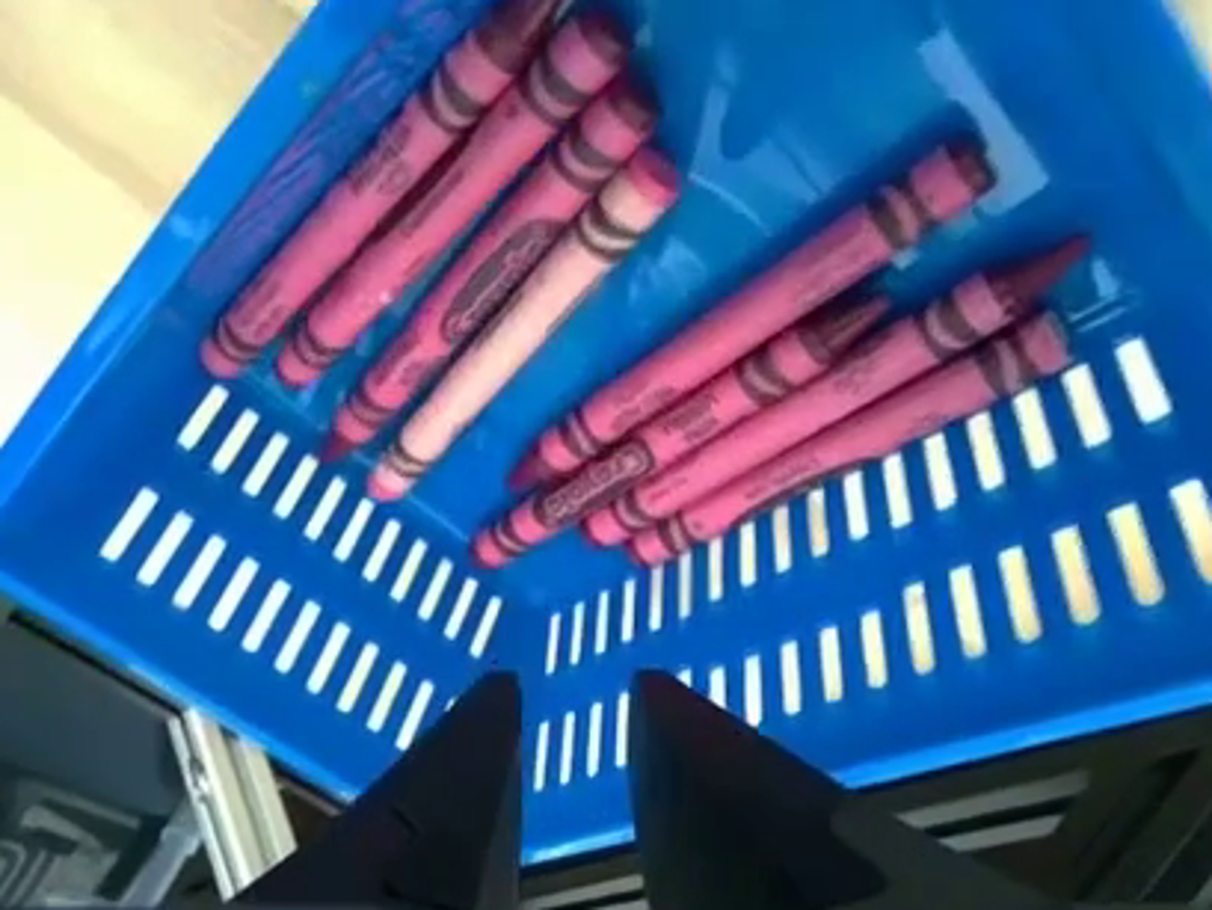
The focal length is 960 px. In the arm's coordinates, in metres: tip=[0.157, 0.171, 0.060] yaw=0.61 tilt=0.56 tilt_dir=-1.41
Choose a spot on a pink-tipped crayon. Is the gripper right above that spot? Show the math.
Pink-tipped crayon: pixel (632, 203)
Spot straight below the gripper: (666, 366)
Gap right in the image ≈ -0.008 m
Gap up in the image ≈ 0.027 m
Image right, in the arm's axes = (cos(yaw), sin(yaw)) = (cos(0.61), sin(0.61)) = (0.820, 0.573)
Image up, in the arm's axes = (-sin(yaw), cos(yaw)) = (-0.573, 0.820)
Move = gap right × image right + gap up × image up = -0.008 × (0.820, 0.573) + 0.027 × (-0.573, 0.820) = (-0.022, 0.018) m
Target = tip + move = (0.157, 0.171) + (-0.022, 0.018) = (0.135, 0.189) m
Length of the move = √((-0.022)² + 0.018²) = 0.028 m
Lined up (within 0.02 m)? 0.028 ≥ 0.02, so no
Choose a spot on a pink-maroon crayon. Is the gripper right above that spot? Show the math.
Pink-maroon crayon: pixel (1026, 354)
Spot straight below the gripper: (666, 366)
Gap right in the image ≈ 0.048 m
Gap up in the image ≈ 0.011 m
Image right, in the arm's axes = (cos(yaw), sin(yaw)) = (cos(0.61), sin(0.61)) = (0.820, 0.573)
Image up, in the arm's axes = (-sin(yaw), cos(yaw)) = (-0.573, 0.820)
Move = gap right × image right + gap up × image up = 0.048 × (0.820, 0.573) + 0.011 × (-0.573, 0.820) = (0.033, 0.037) m
Target = tip + move = (0.157, 0.171) + (0.033, 0.037) = (0.190, 0.208) m
Length of the move = √(0.033² + 0.037²) = 0.050 m
Lined up (within 0.02 m)? 0.050 ≥ 0.02, so no
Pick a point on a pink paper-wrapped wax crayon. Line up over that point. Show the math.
Pink paper-wrapped wax crayon: pixel (606, 134)
Spot straight below the gripper: (666, 366)
Gap right in the image ≈ -0.013 m
Gap up in the image ≈ 0.035 m
Image right, in the arm's axes = (cos(yaw), sin(yaw)) = (cos(0.61), sin(0.61)) = (0.820, 0.573)
Image up, in the arm's axes = (-sin(yaw), cos(yaw)) = (-0.573, 0.820)
Move = gap right × image right + gap up × image up = -0.013 × (0.820, 0.573) + 0.035 × (-0.573, 0.820) = (-0.031, 0.021) m
Target = tip + move = (0.157, 0.171) + (-0.031, 0.021) = (0.126, 0.192) m
Length of the move = √((-0.031)² + 0.021²) = 0.037 m
Lined up before the move (within 0.02 m)? 0.037 ≥ 0.02, so no
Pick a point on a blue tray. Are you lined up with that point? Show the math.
Blue tray: pixel (1145, 546)
Spot straight below the gripper: (666, 366)
Gap right in the image ≈ 0.062 m
Gap up in the image ≈ 0.007 m, after correcting for the viewing angle (in raw pixels, the point is below the landing spot)
Image right, in the arm's axes = (cos(yaw), sin(yaw)) = (cos(0.61), sin(0.61)) = (0.820, 0.573)
Image up, in the arm's axes = (-sin(yaw), cos(yaw)) = (-0.573, 0.820)
Move = gap right × image right + gap up × image up = 0.062 × (0.820, 0.573) + 0.007 × (-0.573, 0.820) = (0.047, 0.041) m
Target = tip + move = (0.157, 0.171) + (0.047, 0.041) = (0.204, 0.212) m
Length of the move = √(0.047² + 0.041²) = 0.062 m
Lined up (within 0.02 m)? 0.062 ≥ 0.02, so no
